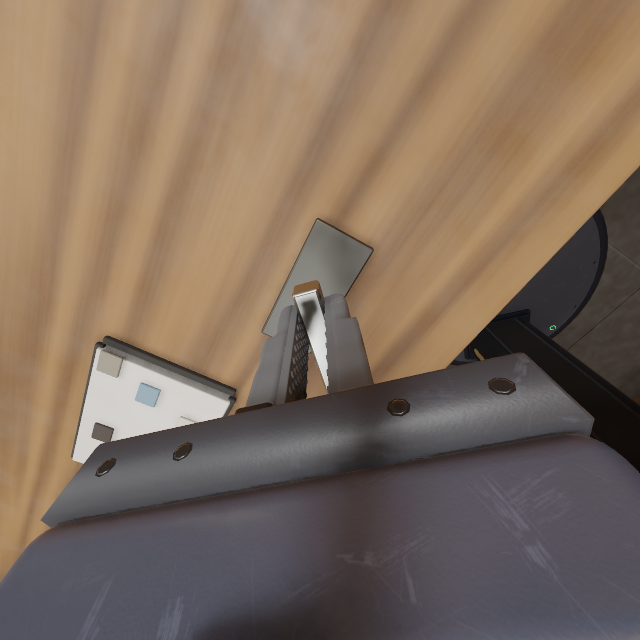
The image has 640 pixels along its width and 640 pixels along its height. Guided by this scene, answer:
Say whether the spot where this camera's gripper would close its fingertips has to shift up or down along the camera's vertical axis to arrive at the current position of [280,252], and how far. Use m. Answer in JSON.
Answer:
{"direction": "up", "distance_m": 0.051}

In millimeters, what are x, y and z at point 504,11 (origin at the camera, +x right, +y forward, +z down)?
(103, 158, -172)

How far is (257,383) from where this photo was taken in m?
0.101

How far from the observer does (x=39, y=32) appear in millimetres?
167

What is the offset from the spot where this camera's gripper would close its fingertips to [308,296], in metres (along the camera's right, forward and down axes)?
(-0.004, -0.020, -0.009)

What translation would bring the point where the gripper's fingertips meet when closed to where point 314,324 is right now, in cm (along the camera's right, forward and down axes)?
(-0.1, -1.3, 0.5)

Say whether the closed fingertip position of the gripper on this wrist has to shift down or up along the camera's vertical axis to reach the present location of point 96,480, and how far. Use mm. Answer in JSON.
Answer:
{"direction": "down", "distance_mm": 40}

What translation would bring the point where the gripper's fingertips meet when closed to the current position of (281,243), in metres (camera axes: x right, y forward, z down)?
(-0.028, 0.064, -0.057)

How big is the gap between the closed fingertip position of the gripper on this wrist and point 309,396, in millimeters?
159

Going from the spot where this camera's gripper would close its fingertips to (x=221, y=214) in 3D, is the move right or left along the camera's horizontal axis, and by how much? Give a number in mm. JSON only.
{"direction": "left", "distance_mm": 72}

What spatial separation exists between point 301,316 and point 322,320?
0.035 ft

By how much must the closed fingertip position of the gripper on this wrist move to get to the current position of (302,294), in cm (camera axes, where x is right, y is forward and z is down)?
(-0.6, -2.0, -1.0)

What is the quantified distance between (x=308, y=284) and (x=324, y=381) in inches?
2.21

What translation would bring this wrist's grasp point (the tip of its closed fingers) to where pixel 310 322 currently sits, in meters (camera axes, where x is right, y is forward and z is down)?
(-0.003, -0.013, 0.004)

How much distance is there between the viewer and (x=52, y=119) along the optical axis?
0.187m

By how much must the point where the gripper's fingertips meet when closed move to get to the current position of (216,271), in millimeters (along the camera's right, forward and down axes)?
(-83, 76, -37)

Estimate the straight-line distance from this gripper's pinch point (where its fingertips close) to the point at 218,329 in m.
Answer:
0.137

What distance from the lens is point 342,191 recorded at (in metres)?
0.202

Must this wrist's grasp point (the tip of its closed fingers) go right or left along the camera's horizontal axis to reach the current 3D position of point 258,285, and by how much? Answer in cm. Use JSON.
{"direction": "left", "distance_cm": 5.0}
